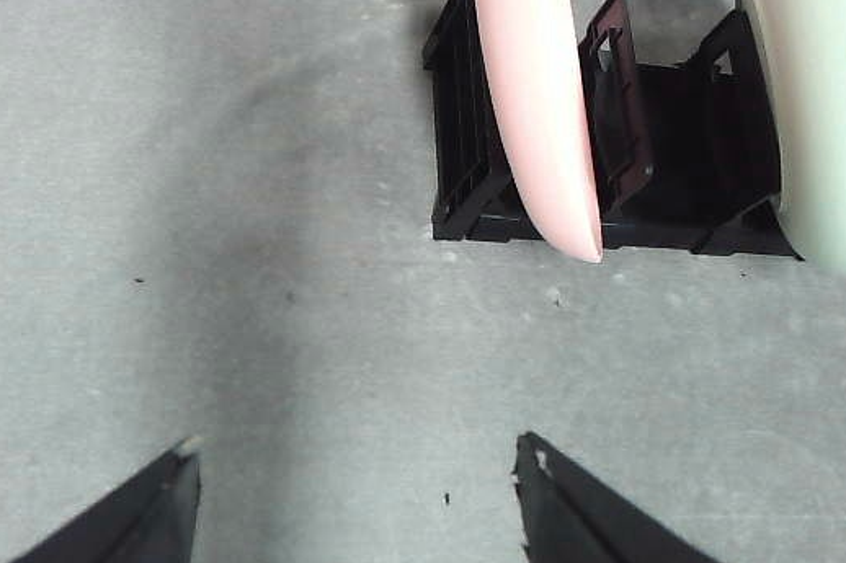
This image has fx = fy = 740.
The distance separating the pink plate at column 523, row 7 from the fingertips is two hundred seven millimetres.
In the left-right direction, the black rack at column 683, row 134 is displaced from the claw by one hundred eighty-eight millimetres to the right.
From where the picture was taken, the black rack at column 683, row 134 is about four hundred thirty-six millimetres away.
